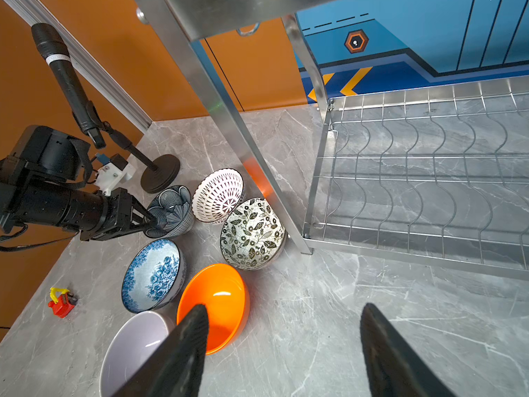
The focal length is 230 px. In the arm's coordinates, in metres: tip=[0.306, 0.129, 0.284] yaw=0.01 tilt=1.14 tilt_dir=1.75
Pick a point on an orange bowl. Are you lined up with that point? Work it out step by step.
Orange bowl: pixel (217, 297)
Going straight down, the gripper lands at: (355, 356)
Offset right in the image ≈ -0.201 m
Offset up in the image ≈ 0.072 m
Image right, in the arm's axes = (cos(yaw), sin(yaw)) = (cos(0.01), sin(0.01)) = (1.000, 0.010)
Image up, in the arm's axes = (-sin(yaw), cos(yaw)) = (-0.010, 1.000)
Move = offset right · image right + offset up · image up = -0.201 · (1.000, 0.010) + 0.072 · (-0.010, 1.000) = (-0.202, 0.070) m
Goal = tip + move = (0.306, 0.129) + (-0.202, 0.070) = (0.104, 0.199) m
Length of the move = √((-0.202)² + 0.070²) = 0.214 m
Lined up (within 0.02 m)? 0.214 ≥ 0.02, so no
